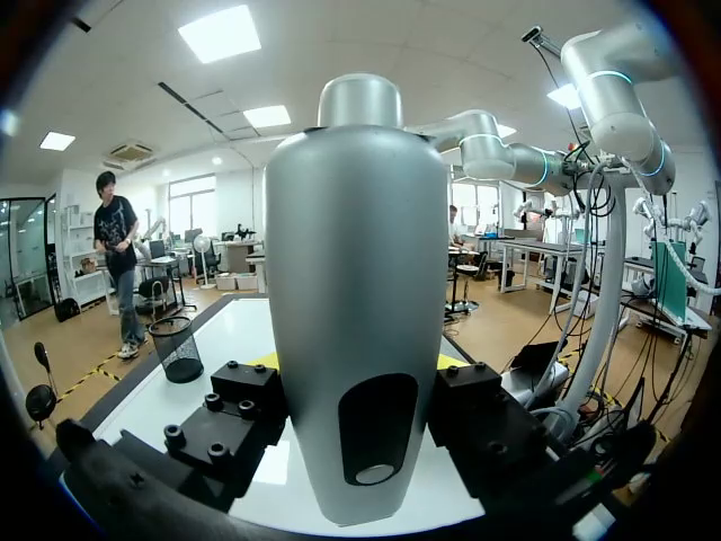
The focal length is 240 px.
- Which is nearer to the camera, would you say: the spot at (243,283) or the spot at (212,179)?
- The spot at (243,283)
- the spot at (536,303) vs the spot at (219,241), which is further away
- The spot at (219,241)
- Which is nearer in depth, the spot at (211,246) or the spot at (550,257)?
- The spot at (550,257)
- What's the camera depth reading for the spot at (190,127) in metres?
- About 2.42 m
